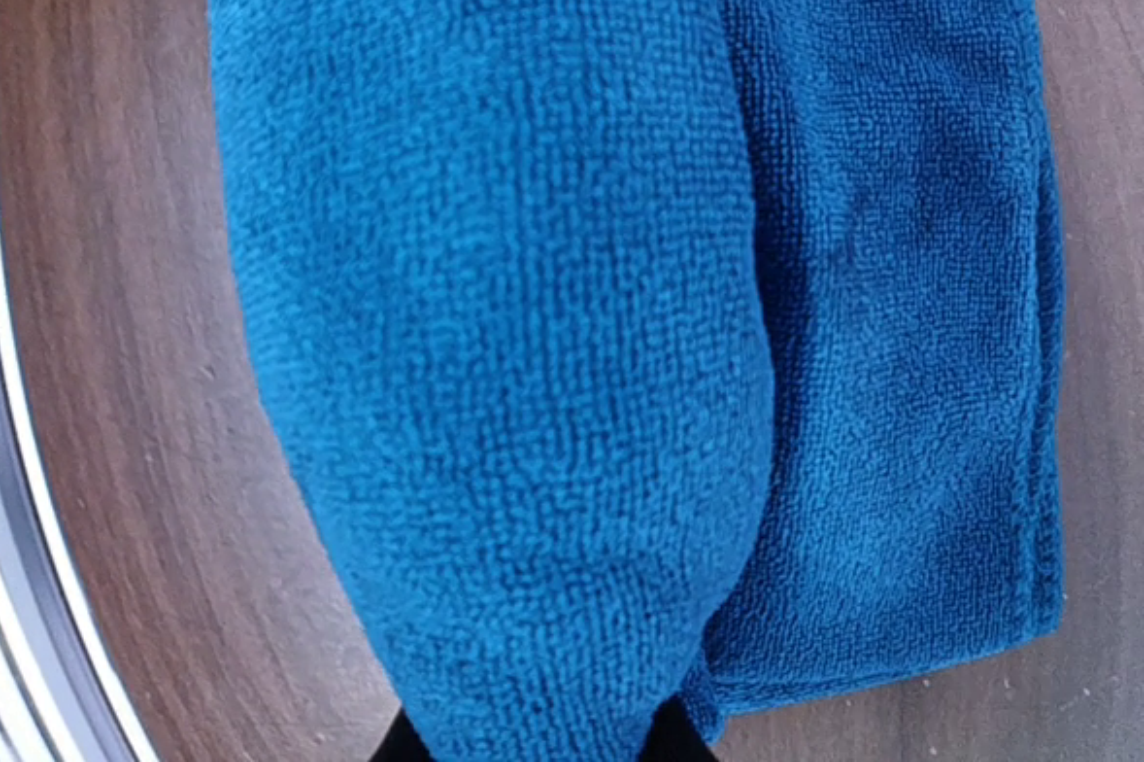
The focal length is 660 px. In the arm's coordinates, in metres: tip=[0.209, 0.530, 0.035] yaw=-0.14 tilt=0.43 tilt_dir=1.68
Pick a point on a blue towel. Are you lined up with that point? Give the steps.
Blue towel: at (645, 236)
Where the gripper would land: (555, 589)
Offset right in the image ≈ 0.013 m
Offset up in the image ≈ 0.058 m
Image right, in the arm's axes = (cos(yaw), sin(yaw)) = (cos(-0.14), sin(-0.14)) = (0.990, -0.140)
Image up, in the arm's axes = (-sin(yaw), cos(yaw)) = (0.140, 0.990)
Move = offset right × image right + offset up × image up = 0.013 × (0.990, -0.140) + 0.058 × (0.140, 0.990) = (0.021, 0.056) m
Target = tip + move = (0.209, 0.530) + (0.021, 0.056) = (0.230, 0.586) m
Length of the move = √(0.021² + 0.056²) = 0.060 m
Lined up (within 0.02 m)? 0.060 ≥ 0.02, so no
